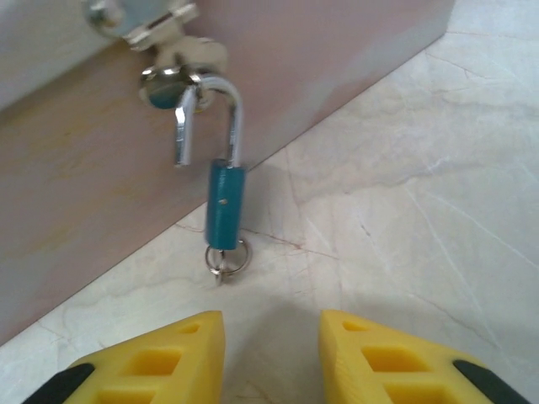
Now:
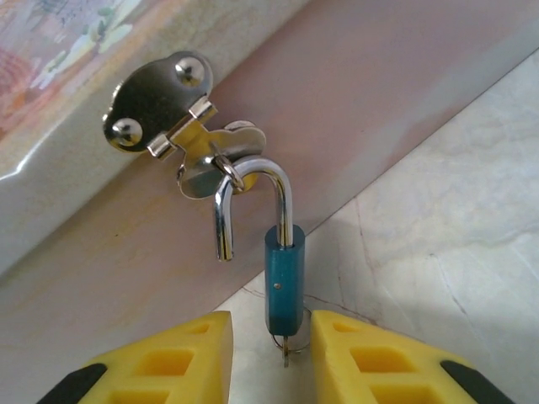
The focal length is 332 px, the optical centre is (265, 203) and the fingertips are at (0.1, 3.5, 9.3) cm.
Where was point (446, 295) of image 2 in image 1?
[356, 223]
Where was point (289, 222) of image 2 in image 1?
[237, 145]
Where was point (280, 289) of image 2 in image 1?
[226, 204]
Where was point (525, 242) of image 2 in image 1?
[413, 183]
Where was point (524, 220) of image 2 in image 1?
[413, 168]
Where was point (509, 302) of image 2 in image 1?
[400, 226]
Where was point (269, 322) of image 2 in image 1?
[210, 239]
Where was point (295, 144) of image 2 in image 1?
[246, 79]
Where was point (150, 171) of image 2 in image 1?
[117, 66]
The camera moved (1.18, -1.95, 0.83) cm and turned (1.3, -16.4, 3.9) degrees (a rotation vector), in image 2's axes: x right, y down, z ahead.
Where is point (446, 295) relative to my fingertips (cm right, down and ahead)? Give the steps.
In image 1: (356, 223)
Lens distortion: small
With the camera's turn undone = (356, 223) rotated by (-1.3, 16.4, -3.9) degrees = (472, 223)
Disparity in y = 223 - 295 = -72 px
Pixels from centre = 223 - 203 = 20 px
Depth = (focal length * move down - pixels from centre * move ahead) / disparity = (332 * (-1.95) - 20 * 0.83) / (-72) = (-647.4 - 16.6) / (-72) = -664 / (-72) = 9.2 cm
Right of the camera = (x - centre x) * depth / focal length = (446 - 265) * 9.2 / 332 = 5.0 cm
Down from the camera = (y - centre y) * depth / focal length = (295 - 203) * 9.2 / 332 = 2.5 cm
Offset = (right, down, depth) - fingertips = (5.0, 2.5, 9.2) - (0.1, 3.5, 9.3) = (4.9, -1.0, -0.1) cm
Would closing now pinch that exact spot? maybe
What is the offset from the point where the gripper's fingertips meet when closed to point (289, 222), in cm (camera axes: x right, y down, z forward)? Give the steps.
In image 1: (237, 145)
Lens distortion: small
With the camera's turn undone = (237, 145) rotated by (-1.3, 16.4, -3.9) degrees = (329, 151)
Disparity in y = 151 - 222 = -71 px
Pixels from centre = 151 - 203 = -52 px
Depth = (focal length * move down - pixels from centre * move ahead) / disparity = (332 * (-1.95) - (-52) * 0.83) / (-71) = (-647.4 - (-43.16)) / (-71) = -604.24 / (-71) = 8.5 cm
Right of the camera = (x - centre x) * depth / focal length = (289 - 265) * 8.5 / 332 = 0.6 cm
Down from the camera = (y - centre y) * depth / focal length = (222 - 203) * 8.5 / 332 = 0.5 cm
Offset = (right, down, depth) - fingertips = (0.6, 0.5, 8.5) - (0.1, 3.5, 9.3) = (0.5, -3.0, -0.8) cm
Would closing now pinch that exact spot? no
